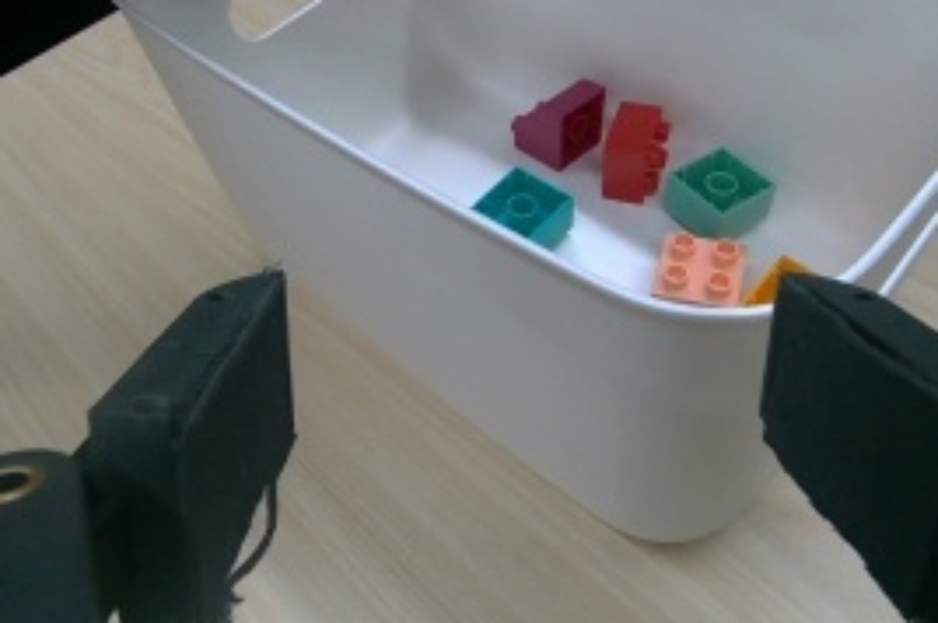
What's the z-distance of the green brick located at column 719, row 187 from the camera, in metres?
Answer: About 0.323 m from the camera.
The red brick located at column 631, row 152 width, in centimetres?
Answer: Approximately 2.7 cm.
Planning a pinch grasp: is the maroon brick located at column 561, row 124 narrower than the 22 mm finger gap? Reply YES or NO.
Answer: NO
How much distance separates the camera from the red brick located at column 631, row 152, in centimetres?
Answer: Approximately 32.2 cm.
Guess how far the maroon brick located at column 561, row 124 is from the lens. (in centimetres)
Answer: Its depth is about 33.8 cm.
